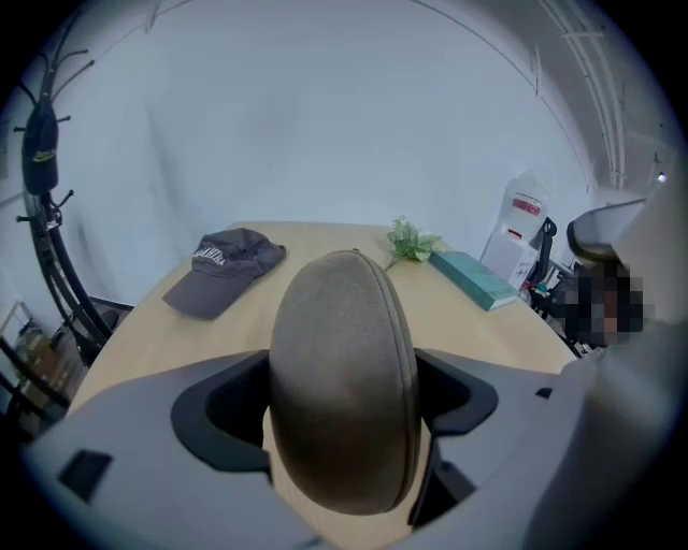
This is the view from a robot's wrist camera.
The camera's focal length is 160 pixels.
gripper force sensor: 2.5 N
[request] Which one's nearer, pixel (218, 219) or the brown oval hard case @ (342, 375)?
[reply] The brown oval hard case @ (342, 375)
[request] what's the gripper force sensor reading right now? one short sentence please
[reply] the gripper force sensor reads 2.5 N.
[request] Depth of pixel (457, 339) from the viewer? In cm, please.
[reply] 25.3 centimetres
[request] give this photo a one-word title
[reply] tabletop
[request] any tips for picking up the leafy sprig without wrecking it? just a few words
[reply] pinch the stem gently
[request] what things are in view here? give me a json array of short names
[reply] ["oval case", "cap", "leafy sprig", "teal box", "table", "coat rack", "gripper"]
[request] How far from the brown oval hard case @ (342, 375) is pixel (457, 339)? In cm, please.
[reply] 28.7 centimetres
